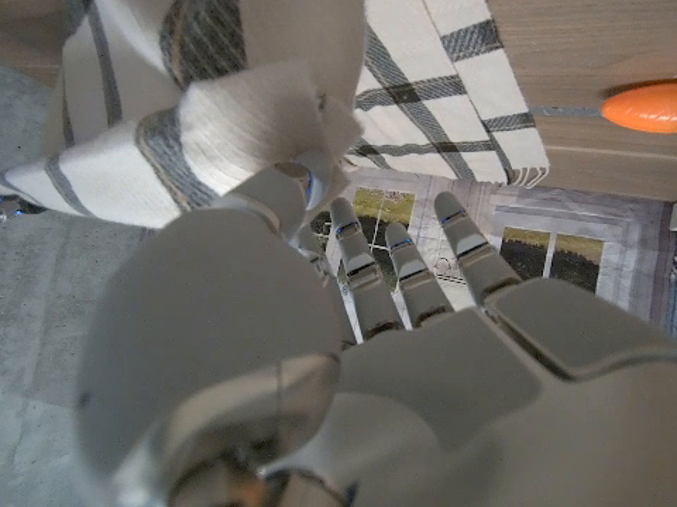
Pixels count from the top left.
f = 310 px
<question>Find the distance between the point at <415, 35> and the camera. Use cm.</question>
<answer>31.3 cm</answer>
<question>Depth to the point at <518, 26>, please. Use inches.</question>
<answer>10.7 in</answer>
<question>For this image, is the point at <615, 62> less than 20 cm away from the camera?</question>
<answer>no</answer>
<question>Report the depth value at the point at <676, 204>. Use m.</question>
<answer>0.512 m</answer>
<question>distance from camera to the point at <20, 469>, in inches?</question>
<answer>34.9 in</answer>
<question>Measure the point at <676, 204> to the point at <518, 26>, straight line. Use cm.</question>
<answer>49.0 cm</answer>
